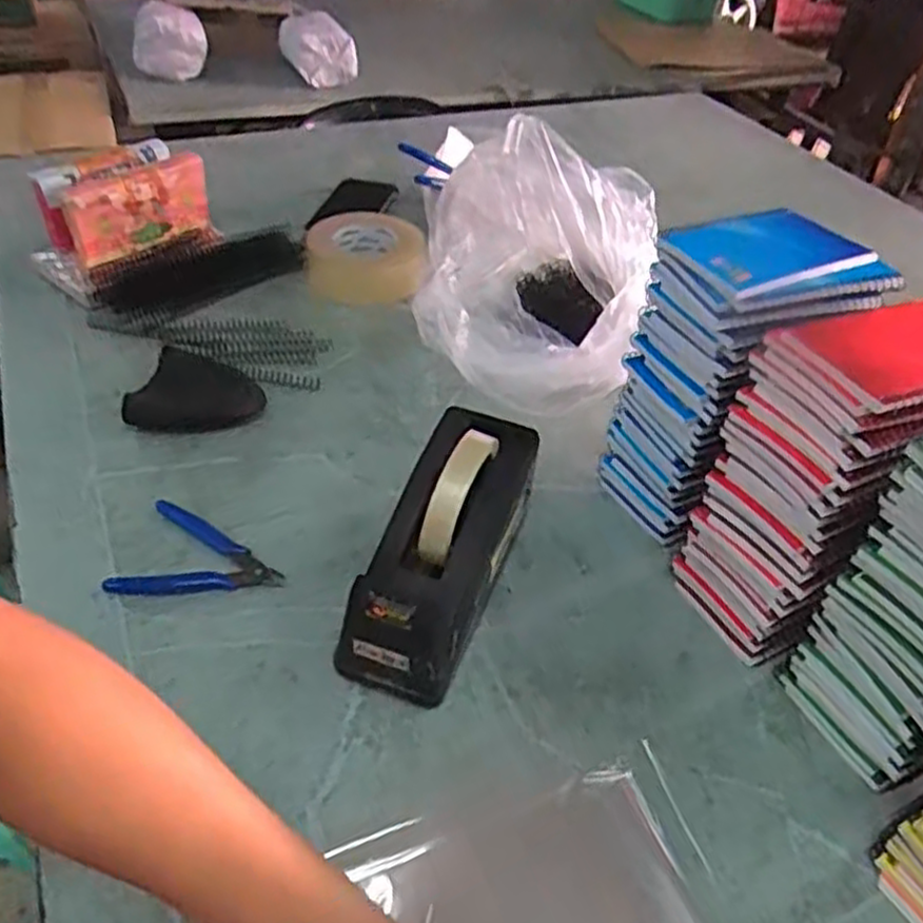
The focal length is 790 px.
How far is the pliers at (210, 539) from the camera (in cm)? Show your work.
Edges: (103, 580), (283, 580)
Actual size across the line of sight ~ 13.4 cm
Size in pixels = 283 - 103 = 180 px
Depth = focal length * actual size / size in pixels = 790 * 13.4 / 180 = 58.8 cm
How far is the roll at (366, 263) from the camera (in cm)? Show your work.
Edges: (305, 258), (427, 258)
Actual size across the line of sight ~ 14.1 cm
Size in pixels = 427 - 305 = 122 px
Depth = focal length * actual size / size in pixels = 790 * 14.1 / 122 = 91.3 cm
